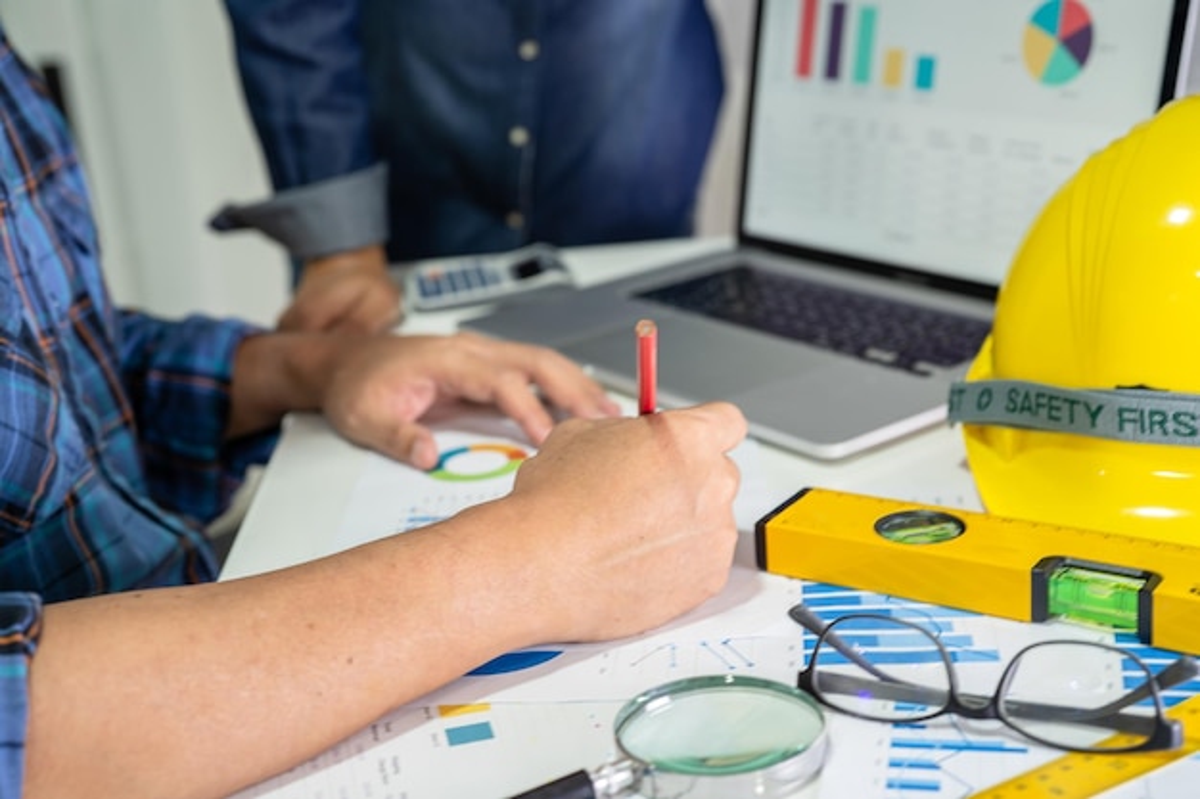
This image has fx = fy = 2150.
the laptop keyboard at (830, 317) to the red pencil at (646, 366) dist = 0.335 m
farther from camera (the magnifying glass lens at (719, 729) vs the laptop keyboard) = the laptop keyboard
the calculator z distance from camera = 1.370 m
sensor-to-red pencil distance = 0.919 m
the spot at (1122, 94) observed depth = 1.136 m
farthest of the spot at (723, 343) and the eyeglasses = the spot at (723, 343)
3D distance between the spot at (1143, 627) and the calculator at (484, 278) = 0.594 m
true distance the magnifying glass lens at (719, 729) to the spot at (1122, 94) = 0.479 m
